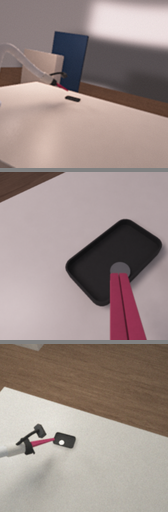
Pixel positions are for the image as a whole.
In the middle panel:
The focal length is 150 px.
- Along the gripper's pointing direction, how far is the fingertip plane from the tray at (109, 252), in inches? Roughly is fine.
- Approx. 3 inches
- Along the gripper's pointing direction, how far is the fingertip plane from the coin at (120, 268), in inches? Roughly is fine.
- Approx. 2 inches
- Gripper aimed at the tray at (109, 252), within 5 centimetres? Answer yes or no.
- Yes
